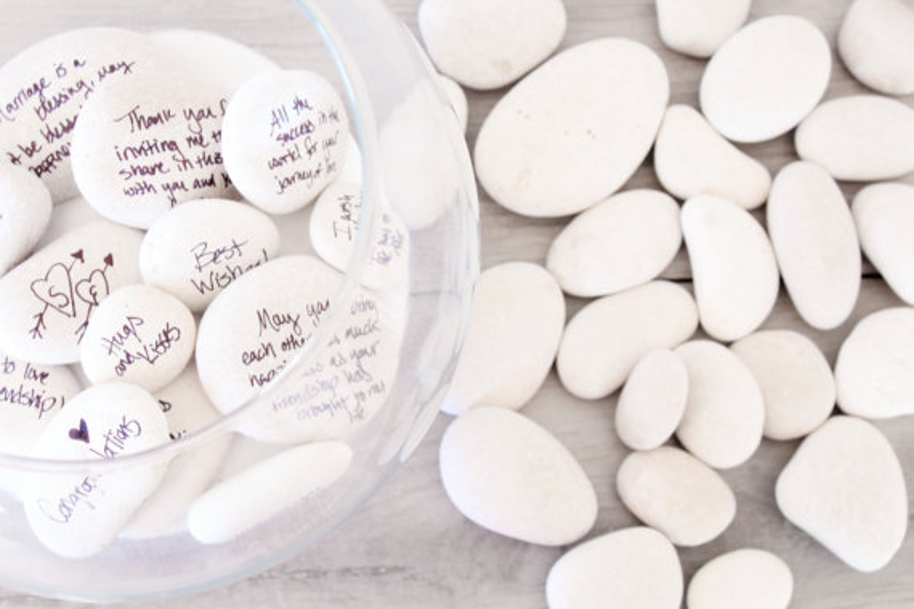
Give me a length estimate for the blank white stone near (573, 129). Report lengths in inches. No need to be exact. Roughly 3 inches.
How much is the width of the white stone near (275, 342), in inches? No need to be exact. roughly 2 inches
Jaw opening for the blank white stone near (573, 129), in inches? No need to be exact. Something like 2 inches.
